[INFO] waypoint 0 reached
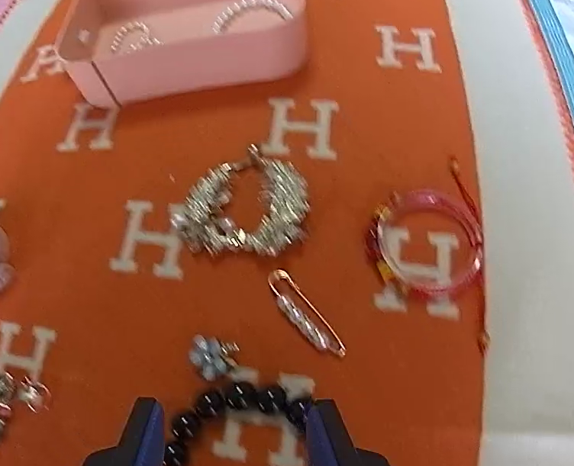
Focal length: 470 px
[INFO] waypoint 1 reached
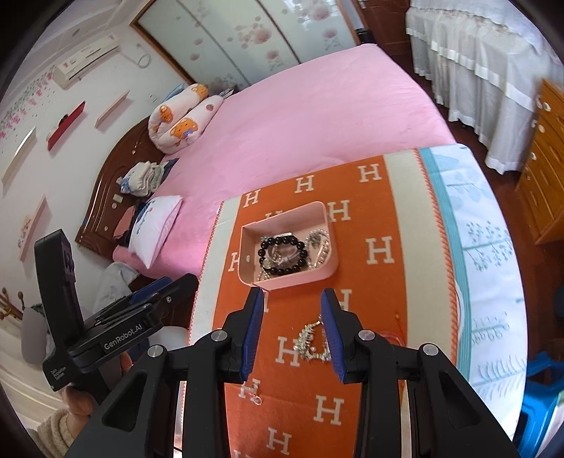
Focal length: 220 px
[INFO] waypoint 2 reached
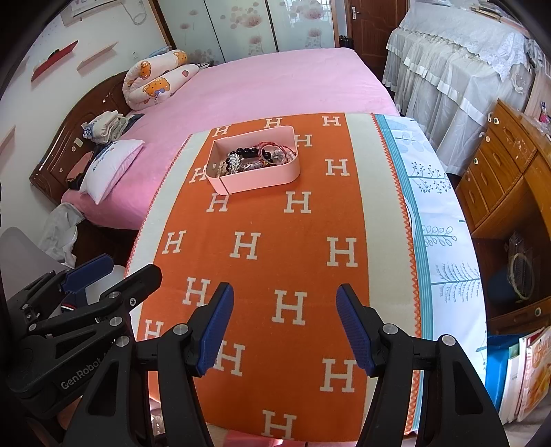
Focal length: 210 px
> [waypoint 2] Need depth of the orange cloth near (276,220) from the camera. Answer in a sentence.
Measured from the camera, the orange cloth near (276,220) is 35.8cm away.
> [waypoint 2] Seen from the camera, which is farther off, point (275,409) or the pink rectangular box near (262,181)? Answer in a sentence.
In terms of distance to the camera, between point (275,409) and the pink rectangular box near (262,181) the larger belongs to the pink rectangular box near (262,181).
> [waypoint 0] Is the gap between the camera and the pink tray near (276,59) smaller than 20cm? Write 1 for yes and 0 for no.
0
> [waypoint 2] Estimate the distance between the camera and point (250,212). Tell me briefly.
The camera sees point (250,212) at a depth of 37.4cm.
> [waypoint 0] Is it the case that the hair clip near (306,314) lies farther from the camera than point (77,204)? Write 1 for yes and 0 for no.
0
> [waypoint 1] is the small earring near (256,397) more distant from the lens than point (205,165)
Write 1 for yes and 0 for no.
0
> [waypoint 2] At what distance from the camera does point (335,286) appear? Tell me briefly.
Point (335,286) sits 29.0cm from the camera.
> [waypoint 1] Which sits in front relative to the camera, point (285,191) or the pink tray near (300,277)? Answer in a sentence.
In the depth comparison of point (285,191) and the pink tray near (300,277), the closer one is the pink tray near (300,277).
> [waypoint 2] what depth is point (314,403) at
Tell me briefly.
The camera is separated from point (314,403) by 21.2cm.
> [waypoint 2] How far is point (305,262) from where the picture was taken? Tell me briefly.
In camera coordinates, point (305,262) has a depth of 31.4cm.
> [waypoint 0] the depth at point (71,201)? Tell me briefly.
The z-distance from the camera to point (71,201) is 28.8cm.
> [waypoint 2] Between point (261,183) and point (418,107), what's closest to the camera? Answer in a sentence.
Of point (418,107) and point (261,183), the one nearer the lens is point (261,183).
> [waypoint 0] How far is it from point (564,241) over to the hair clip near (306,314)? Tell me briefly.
Point (564,241) and the hair clip near (306,314) are 16.6cm apart.
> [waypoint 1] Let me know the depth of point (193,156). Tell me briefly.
In camera coordinates, point (193,156) has a depth of 131.1cm.
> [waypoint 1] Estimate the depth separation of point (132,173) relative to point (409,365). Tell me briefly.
Point (132,173) sits deeper in the scene than point (409,365), by 148.7cm.
